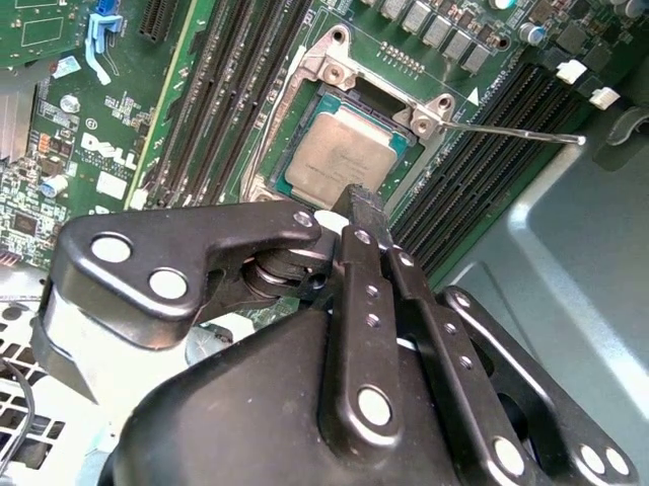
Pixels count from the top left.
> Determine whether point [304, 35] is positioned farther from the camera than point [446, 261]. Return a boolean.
False
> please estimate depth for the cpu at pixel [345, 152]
Roughly 0.184 metres.
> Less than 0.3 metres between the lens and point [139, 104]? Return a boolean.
True
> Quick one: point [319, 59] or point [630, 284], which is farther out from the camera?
Point [319, 59], it's more distant.
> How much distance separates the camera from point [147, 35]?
0.156 metres, roughly.
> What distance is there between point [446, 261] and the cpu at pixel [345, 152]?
Close to 0.091 metres.
